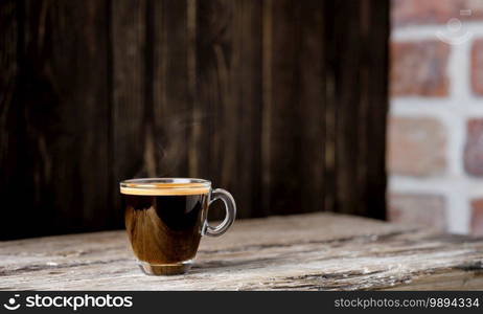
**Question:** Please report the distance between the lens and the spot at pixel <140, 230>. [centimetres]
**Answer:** Around 73.9cm

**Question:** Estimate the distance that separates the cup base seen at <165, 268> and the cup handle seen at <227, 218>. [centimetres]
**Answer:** Around 6.0cm

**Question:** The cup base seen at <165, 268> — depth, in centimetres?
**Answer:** Around 74.2cm

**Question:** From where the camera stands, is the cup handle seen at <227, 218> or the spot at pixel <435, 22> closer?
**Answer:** The cup handle seen at <227, 218>

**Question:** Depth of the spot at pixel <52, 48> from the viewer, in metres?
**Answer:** Around 0.888m

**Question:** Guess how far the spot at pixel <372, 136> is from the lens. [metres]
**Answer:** Around 1.086m

